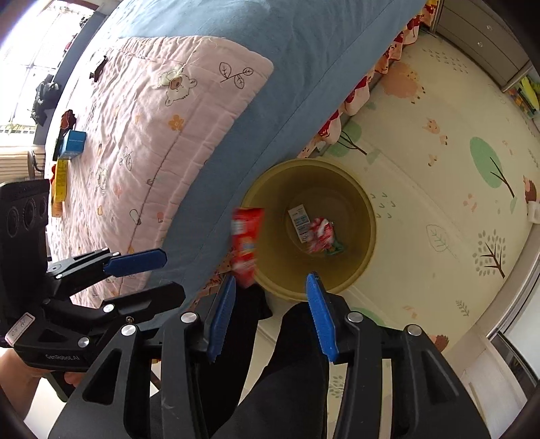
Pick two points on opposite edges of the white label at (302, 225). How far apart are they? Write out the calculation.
Physical size ≈ 10.8 cm
Opposite edges: (295, 207), (308, 240)
Apparent size = √((308 - 295)² + (240 - 207)²) = 35 px
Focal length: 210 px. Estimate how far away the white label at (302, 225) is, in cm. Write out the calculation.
Distance from the camera = focal length × physical size / apparent size = 210 × 10.8 / 35 = 64.8 cm
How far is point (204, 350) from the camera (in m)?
0.063
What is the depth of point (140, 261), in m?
0.155
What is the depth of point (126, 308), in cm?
8.9
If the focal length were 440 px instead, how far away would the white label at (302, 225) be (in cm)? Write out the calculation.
Distance from the camera = focal length × physical size / apparent size = 440 × 10.8 / 35 = 135.8 cm
